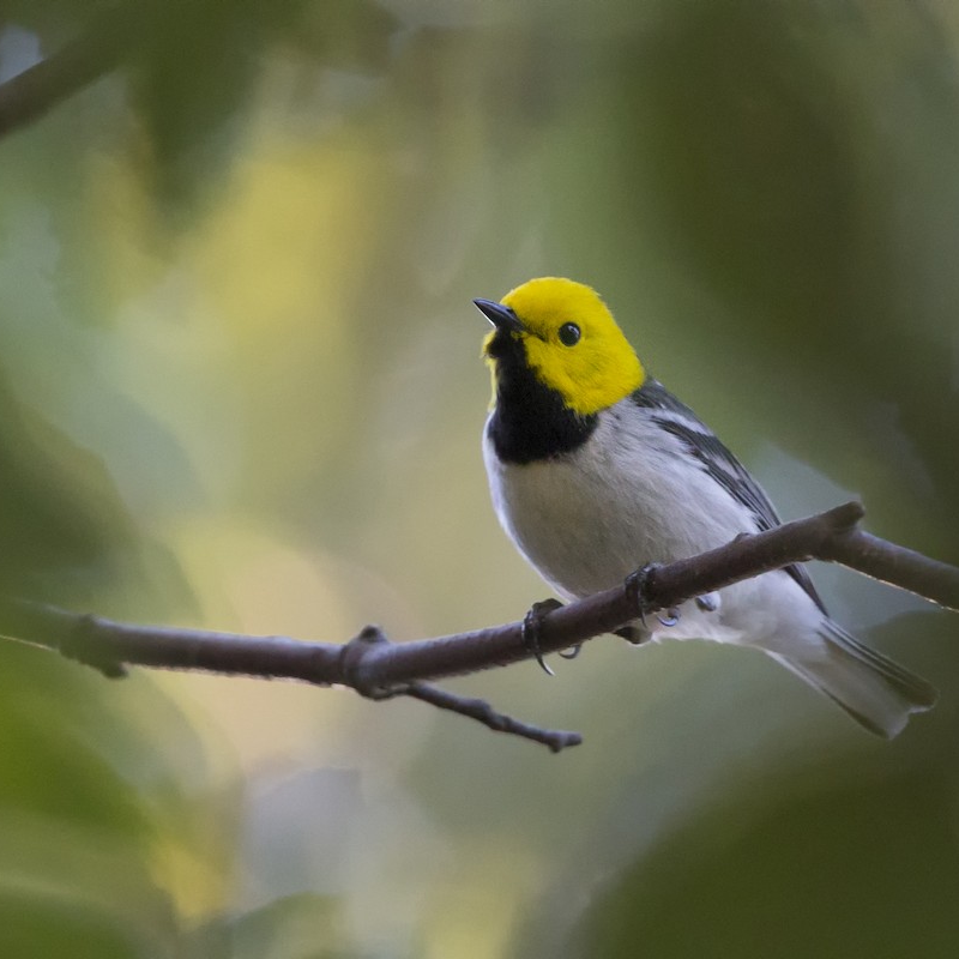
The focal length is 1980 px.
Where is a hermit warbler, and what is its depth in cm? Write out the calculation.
Location: (649, 498)
Opposite edges: (476, 303), (890, 735)
Apparent span = √((890 − 476)² + (735 − 303)²) = 598 px
Physical span ≈ 12.1 cm
Distance from the camera = focal length × physical span / apparent span = 1980 × 12.1 / 598 = 40.1 cm
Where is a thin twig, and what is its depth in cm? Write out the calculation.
Location: (492, 716)
Opposite edges: (406, 686), (578, 745)
Apparent span = √((578 − 406)² + (745 − 686)²) = 182 px
Physical span ≈ 3.1 cm
Distance from the camera = focal length × physical span / apparent span = 1980 × 3.1 / 182 = 33.7 cm
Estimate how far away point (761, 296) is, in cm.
19.4
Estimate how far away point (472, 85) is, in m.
0.241
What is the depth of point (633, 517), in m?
0.395
